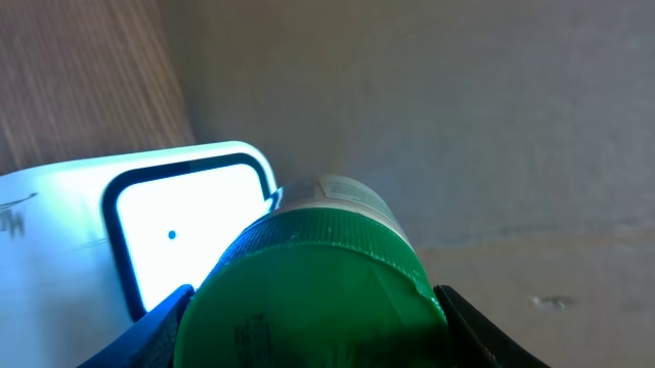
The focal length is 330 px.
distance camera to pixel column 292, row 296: 69 millimeters
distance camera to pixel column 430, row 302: 69 millimeters
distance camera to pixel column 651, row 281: 177 millimeters
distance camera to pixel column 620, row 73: 170 millimeters
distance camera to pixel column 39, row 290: 125 millimeters
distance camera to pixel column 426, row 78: 209 millimeters
